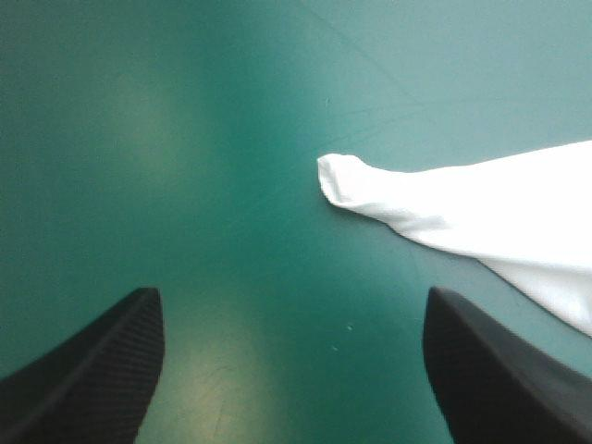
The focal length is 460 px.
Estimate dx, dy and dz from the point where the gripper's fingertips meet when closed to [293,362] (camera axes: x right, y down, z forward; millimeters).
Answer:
(-1, 54, 122)

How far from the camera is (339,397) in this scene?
0.768 feet

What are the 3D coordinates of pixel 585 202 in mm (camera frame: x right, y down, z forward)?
(140, 1, 221)

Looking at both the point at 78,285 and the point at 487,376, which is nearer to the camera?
the point at 487,376

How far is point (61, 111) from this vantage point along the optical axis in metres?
0.302

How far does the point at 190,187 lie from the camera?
272mm

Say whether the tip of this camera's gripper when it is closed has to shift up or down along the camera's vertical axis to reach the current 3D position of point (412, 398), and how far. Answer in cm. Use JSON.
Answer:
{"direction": "down", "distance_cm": 6.7}

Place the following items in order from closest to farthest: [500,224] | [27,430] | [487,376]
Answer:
[27,430] → [487,376] → [500,224]

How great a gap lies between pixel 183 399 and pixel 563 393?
0.220 meters

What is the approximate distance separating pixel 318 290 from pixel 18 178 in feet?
0.685

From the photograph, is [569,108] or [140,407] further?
[569,108]

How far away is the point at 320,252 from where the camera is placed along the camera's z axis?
24.9 centimetres

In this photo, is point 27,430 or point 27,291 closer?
point 27,430

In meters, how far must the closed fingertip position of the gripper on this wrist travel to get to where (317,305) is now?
0.127

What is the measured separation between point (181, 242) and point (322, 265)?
8.4cm

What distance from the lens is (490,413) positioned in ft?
0.279

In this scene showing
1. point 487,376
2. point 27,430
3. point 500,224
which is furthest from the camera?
point 500,224

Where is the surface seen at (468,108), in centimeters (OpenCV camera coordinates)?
(9.4, -4.9, 24.6)

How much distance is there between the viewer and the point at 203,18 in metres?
0.292

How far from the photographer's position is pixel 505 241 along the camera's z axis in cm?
22.4

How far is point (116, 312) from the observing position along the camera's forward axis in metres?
0.100

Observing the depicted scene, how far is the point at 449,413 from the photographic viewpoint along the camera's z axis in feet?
0.343

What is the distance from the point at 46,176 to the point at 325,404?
0.220 m

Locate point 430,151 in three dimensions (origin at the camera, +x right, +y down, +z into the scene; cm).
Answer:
(7.4, -2.6, 24.6)

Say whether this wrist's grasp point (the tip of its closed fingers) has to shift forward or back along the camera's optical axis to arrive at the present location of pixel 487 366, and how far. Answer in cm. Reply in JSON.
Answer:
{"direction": "back", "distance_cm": 3.4}

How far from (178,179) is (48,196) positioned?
0.089 metres

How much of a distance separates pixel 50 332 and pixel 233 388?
119 millimetres
